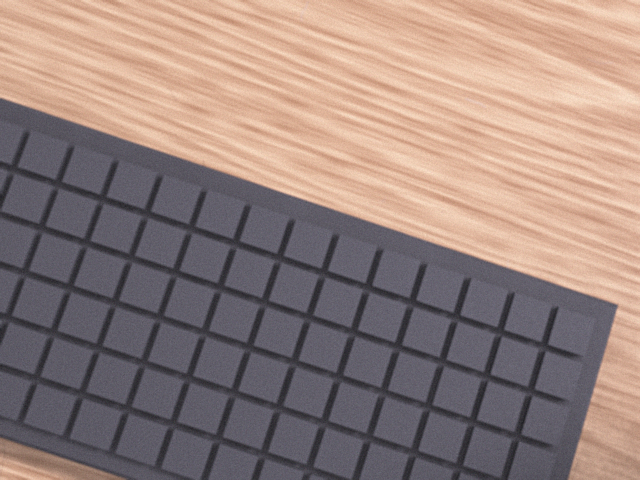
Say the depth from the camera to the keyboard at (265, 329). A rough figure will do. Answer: about 300mm
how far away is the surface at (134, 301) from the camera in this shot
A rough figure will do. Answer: about 299mm
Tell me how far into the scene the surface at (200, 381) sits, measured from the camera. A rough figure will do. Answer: about 300mm
